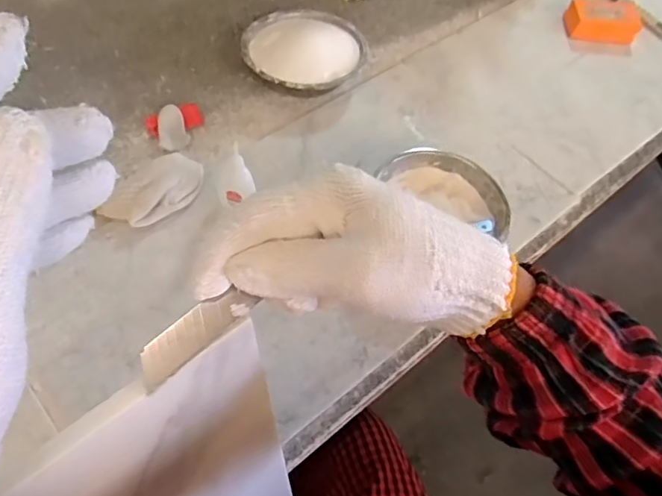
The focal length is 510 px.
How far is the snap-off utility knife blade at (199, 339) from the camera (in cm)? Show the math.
Edges: (144, 386), (256, 298)
True size ≈ 6.5 cm
Size in the image = √((256 − 144)² + (386 − 298)²) = 142 px
Distance = focal length × true size ÷ size in the image = 510 × 6.5 ÷ 142 = 23.3 cm
